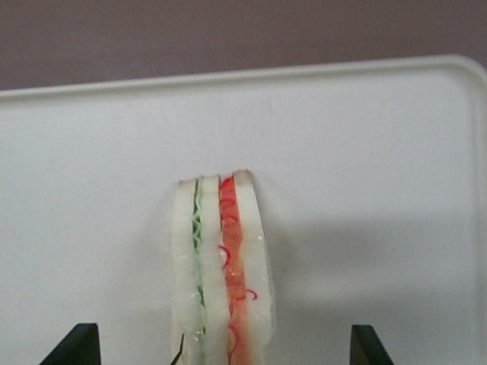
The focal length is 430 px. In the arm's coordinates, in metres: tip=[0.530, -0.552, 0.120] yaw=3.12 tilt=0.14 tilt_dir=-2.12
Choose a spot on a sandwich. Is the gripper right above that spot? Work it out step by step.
Sandwich: pixel (223, 305)
Where the gripper would land: (228, 293)
Error right in the picture ≈ -0.003 m
Error up in the picture ≈ -0.005 m
Picture right, in the arm's axes = (cos(yaw), sin(yaw)) = (cos(3.12), sin(3.12)) = (-1.000, 0.022)
Picture up, in the arm's axes = (-sin(yaw), cos(yaw)) = (-0.022, -1.000)
Move = error right · picture right + error up · picture up = -0.003 · (-1.000, 0.022) + (-0.005) · (-0.022, -1.000) = (0.003, 0.005) m
Target = tip + move = (0.530, -0.552) + (0.003, 0.005) = (0.533, -0.547) m
Distance to move = √(0.003² + 0.005²) = 0.006 m
Lined up (within 0.02 m)? 0.006 < 0.02, so yes
